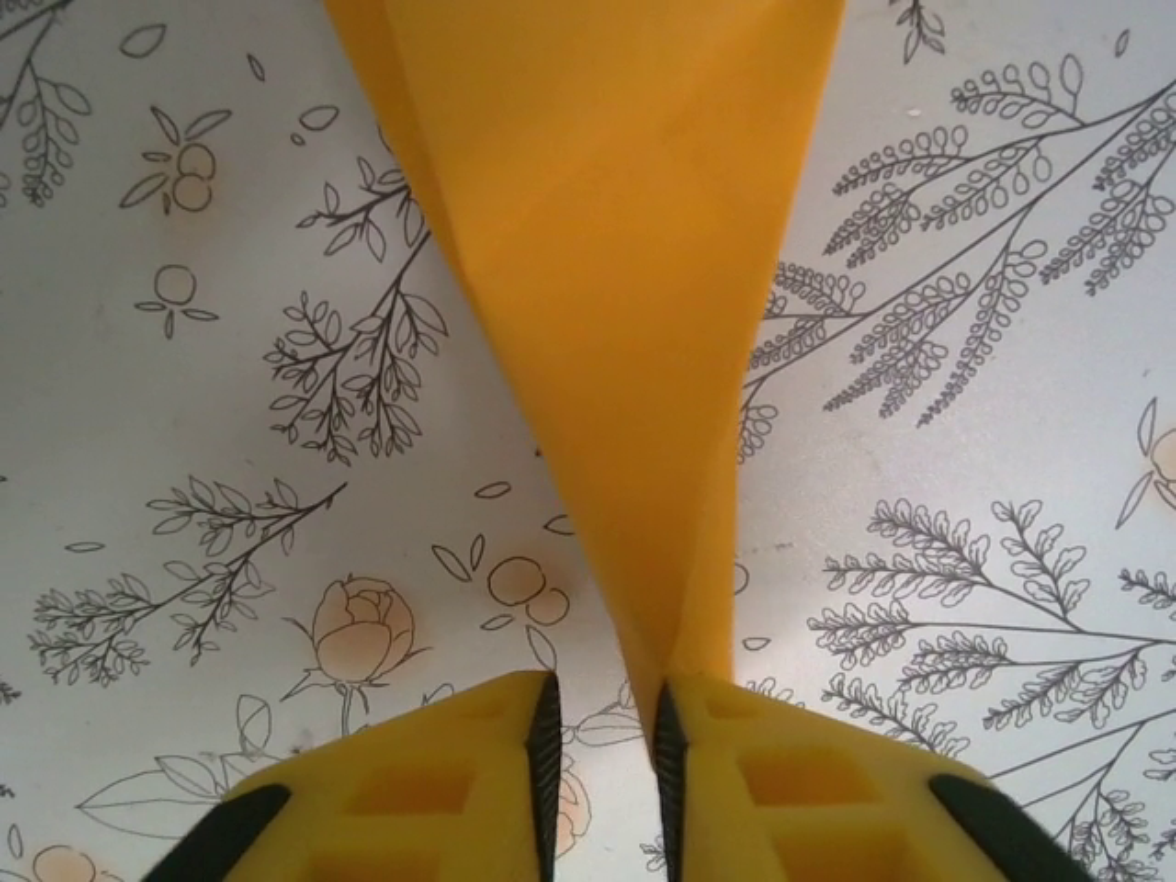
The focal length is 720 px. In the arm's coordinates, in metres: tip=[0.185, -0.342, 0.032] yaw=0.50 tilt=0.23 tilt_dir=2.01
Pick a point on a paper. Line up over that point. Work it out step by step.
Paper: pixel (607, 276)
Spot straight below the gripper: (605, 648)
Error right in the picture ≈ 0.000 m
Error up in the picture ≈ 0.055 m
Picture right, in the arm's axes = (cos(yaw), sin(yaw)) = (cos(0.50), sin(0.50)) = (0.878, 0.479)
Picture up, in the arm's axes = (-sin(yaw), cos(yaw)) = (-0.479, 0.878)
Move = error right × picture right + error up × picture up = 0.000 × (0.878, 0.479) + 0.055 × (-0.479, 0.878) = (-0.026, 0.048) m
Goal = tip + move = (0.185, -0.342) + (-0.026, 0.048) = (0.159, -0.294) m
Length of the move = √((-0.026)² + 0.048²) = 0.055 m
Already lined up (within 0.02 m)? 0.055 ≥ 0.02, so no
